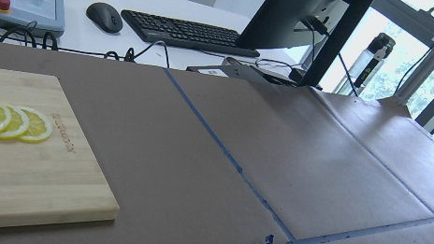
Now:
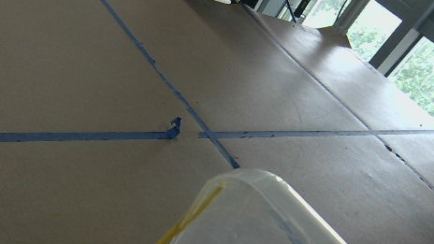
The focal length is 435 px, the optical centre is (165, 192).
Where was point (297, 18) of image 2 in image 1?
[357, 88]
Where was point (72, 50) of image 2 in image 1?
[177, 169]
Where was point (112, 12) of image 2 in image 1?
[201, 119]
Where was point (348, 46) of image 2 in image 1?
[408, 116]
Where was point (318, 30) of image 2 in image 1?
[378, 101]
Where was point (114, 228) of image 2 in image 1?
out of view
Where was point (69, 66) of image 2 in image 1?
[177, 187]
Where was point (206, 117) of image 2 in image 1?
[290, 224]
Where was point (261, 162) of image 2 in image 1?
out of view
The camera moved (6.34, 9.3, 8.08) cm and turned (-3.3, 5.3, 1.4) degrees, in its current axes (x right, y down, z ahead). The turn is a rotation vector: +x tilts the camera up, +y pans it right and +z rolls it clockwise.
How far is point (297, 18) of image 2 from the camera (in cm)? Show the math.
Match in image 1: (357, 88)
Lens distortion: small
With the camera's turn undone = (357, 88) rotated by (3.3, -5.3, -1.4) degrees = (310, 61)
Parallax in y = 61 − 18 = 43 px
Pixels from centre = 61 − 192 = -131 px
Depth = (focal length × move down − pixels from centre × move ahead) ÷ parallax = (435 × 9.3 − (-131) × 8.08) ÷ 43 = (4045.5 − (-1058.48)) ÷ 43 = 5103.98 ÷ 43 = 118.7 cm
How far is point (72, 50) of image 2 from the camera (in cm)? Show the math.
Match in image 1: (177, 169)
Lens distortion: small
With the camera's turn undone = (177, 169) rotated by (3.3, -5.3, -1.4) degrees = (136, 144)
Parallax in y = 144 − 50 = 94 px
Pixels from centre = 144 − 192 = -48 px
Depth = (focal length × move down − pixels from centre × move ahead) ÷ parallax = (435 × 9.3 − (-48) × 8.08) ÷ 94 = (4045.5 − (-387.84)) ÷ 94 = 4433.34 ÷ 94 = 47.2 cm
